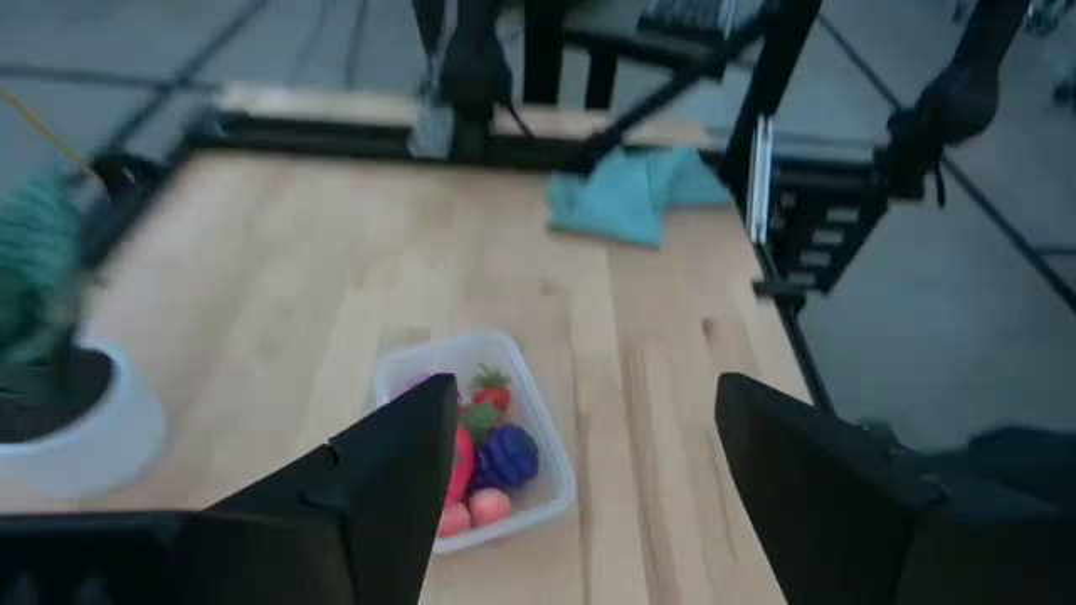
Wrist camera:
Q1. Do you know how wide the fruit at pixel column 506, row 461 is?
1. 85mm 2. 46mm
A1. 2.

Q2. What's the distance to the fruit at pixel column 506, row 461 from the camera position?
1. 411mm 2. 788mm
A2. 1.

